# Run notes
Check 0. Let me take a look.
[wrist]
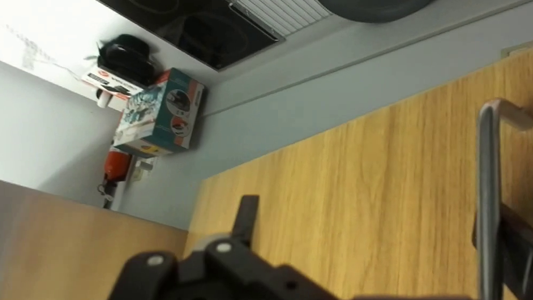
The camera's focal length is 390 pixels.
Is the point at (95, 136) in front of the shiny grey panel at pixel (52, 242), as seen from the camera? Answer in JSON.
{"estimate": false}
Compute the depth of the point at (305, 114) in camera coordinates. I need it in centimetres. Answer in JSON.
{"estimate_cm": 99.1}
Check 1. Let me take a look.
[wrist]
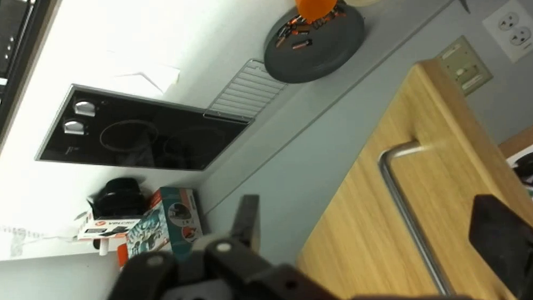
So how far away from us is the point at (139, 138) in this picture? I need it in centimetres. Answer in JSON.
{"estimate_cm": 114.0}
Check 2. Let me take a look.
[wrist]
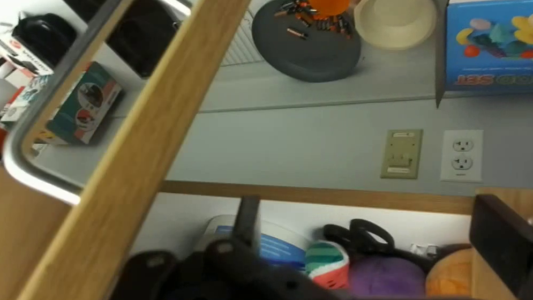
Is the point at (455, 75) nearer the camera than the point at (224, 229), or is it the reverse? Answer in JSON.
{"estimate": "point at (224, 229)"}
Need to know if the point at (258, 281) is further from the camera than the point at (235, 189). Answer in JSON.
{"estimate": false}
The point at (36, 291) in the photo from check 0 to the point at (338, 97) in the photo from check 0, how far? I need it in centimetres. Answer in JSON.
{"estimate_cm": 71.9}
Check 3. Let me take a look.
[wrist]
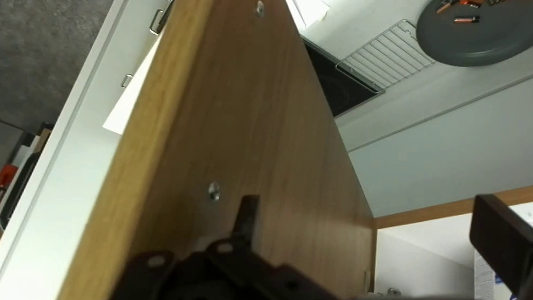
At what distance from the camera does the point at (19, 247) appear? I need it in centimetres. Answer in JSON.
{"estimate_cm": 154.2}
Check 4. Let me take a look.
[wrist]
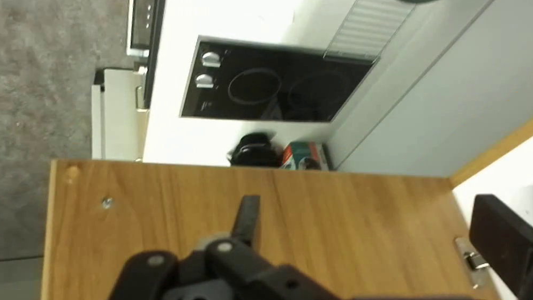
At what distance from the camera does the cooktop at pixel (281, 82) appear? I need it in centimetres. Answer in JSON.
{"estimate_cm": 112.5}
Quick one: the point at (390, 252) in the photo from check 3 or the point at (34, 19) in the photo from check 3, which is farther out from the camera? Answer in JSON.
{"estimate": "point at (34, 19) in the photo from check 3"}
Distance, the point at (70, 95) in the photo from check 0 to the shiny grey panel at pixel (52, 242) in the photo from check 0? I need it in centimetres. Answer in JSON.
{"estimate_cm": 157.1}
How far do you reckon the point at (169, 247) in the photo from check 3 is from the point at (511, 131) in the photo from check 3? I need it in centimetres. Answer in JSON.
{"estimate_cm": 87.7}
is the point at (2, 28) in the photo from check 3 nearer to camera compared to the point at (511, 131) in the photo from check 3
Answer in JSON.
{"estimate": false}
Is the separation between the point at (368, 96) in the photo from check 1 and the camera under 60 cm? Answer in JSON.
{"estimate": false}
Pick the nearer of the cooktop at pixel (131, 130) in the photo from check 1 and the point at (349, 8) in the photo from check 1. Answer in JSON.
{"estimate": "point at (349, 8) in the photo from check 1"}
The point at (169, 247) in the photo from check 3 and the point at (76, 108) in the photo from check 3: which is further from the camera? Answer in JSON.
{"estimate": "point at (76, 108) in the photo from check 3"}
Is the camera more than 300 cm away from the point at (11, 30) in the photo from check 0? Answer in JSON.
{"estimate": false}
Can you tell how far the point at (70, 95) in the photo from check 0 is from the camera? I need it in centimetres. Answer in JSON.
{"estimate_cm": 176.6}
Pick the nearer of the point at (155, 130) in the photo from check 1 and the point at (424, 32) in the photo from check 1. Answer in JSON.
{"estimate": "point at (424, 32) in the photo from check 1"}
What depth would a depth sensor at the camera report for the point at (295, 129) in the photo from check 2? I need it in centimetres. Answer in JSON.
{"estimate_cm": 95.6}
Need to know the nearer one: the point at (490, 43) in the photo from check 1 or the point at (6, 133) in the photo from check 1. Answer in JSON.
{"estimate": "point at (490, 43) in the photo from check 1"}
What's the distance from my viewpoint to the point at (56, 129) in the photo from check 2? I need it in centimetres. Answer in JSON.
{"estimate_cm": 123.4}
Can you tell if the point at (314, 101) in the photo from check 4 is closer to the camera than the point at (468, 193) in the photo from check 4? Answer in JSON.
{"estimate": false}
